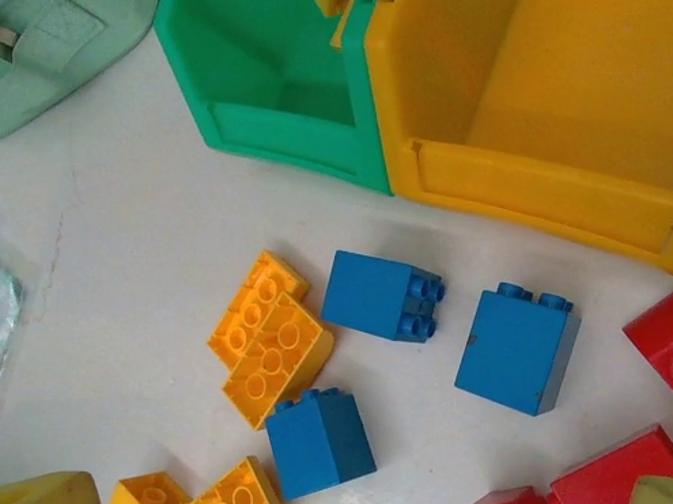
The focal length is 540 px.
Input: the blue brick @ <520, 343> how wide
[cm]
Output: 4 cm
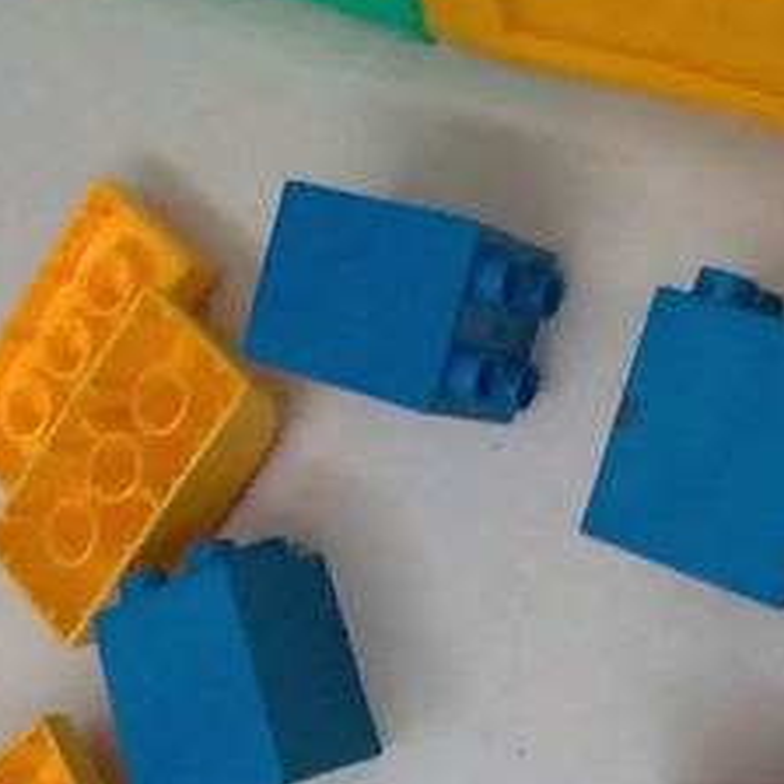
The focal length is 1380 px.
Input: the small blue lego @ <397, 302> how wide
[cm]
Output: 3 cm
